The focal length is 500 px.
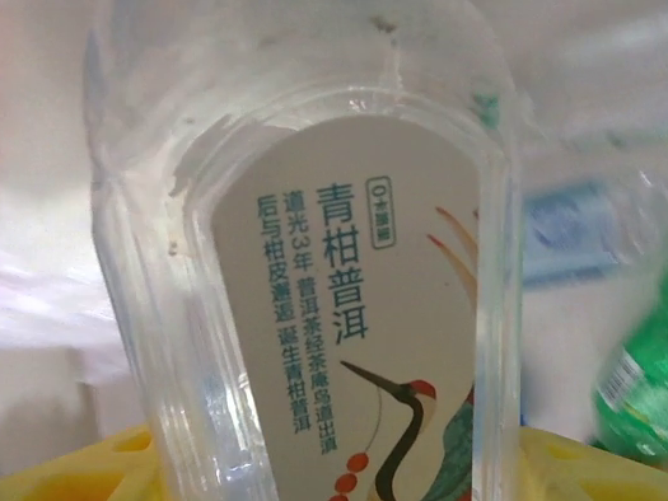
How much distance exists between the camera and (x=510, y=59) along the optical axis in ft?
1.153

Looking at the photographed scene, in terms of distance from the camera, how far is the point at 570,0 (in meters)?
0.328

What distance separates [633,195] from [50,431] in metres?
0.785

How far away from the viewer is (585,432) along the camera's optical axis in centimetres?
32.2

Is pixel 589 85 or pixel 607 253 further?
pixel 589 85

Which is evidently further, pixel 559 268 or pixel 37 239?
pixel 559 268

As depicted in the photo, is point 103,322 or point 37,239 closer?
point 37,239

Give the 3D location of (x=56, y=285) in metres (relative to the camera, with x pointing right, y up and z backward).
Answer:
(-0.096, -0.012, -0.175)

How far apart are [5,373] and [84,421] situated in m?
0.126

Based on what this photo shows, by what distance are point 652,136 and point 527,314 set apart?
0.137 meters

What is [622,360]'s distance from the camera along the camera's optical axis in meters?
0.267

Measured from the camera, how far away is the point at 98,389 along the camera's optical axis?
0.699m

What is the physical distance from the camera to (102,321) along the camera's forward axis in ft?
0.637

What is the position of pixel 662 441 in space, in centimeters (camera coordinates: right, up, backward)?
(17.4, -10.1, -25.4)

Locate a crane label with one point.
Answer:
(350, 349)

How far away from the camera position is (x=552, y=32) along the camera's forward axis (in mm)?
335

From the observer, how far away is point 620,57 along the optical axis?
0.307 meters

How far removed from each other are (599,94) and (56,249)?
0.293 meters
